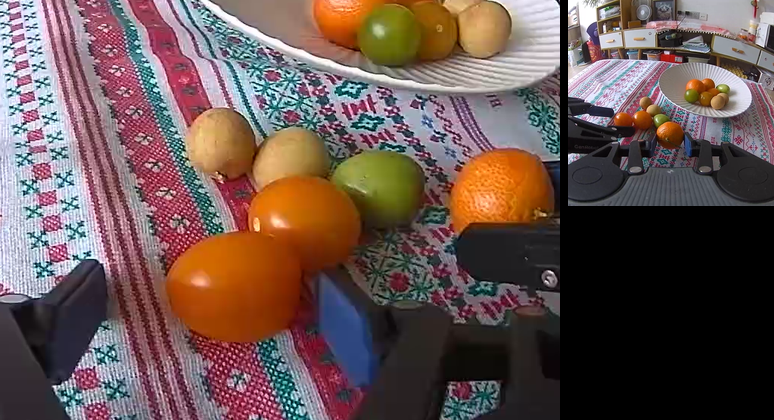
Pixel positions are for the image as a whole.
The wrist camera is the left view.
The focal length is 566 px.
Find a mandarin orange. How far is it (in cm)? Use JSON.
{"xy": [499, 192], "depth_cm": 15.7}
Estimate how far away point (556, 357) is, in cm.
7.8
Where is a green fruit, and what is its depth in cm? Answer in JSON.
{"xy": [378, 186], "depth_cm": 18.6}
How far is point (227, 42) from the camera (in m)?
0.277
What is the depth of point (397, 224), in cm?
18.9
